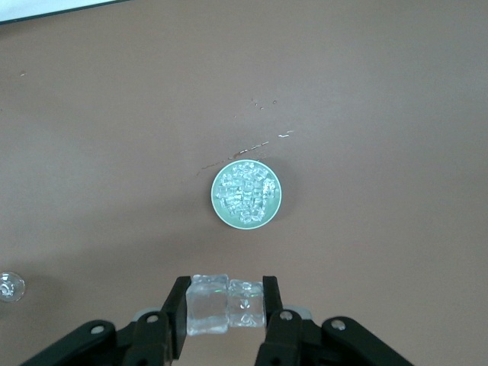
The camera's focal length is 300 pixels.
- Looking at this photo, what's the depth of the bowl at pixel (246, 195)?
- 0.589 m
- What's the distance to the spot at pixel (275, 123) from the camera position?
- 0.602 m
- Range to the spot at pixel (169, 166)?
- 0.614 m
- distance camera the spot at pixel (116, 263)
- 0.637 m
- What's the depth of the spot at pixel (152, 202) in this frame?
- 0.622 m
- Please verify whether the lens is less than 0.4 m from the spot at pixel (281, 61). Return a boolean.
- false
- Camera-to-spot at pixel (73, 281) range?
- 0.643 m
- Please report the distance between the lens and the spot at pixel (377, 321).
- 0.643 m
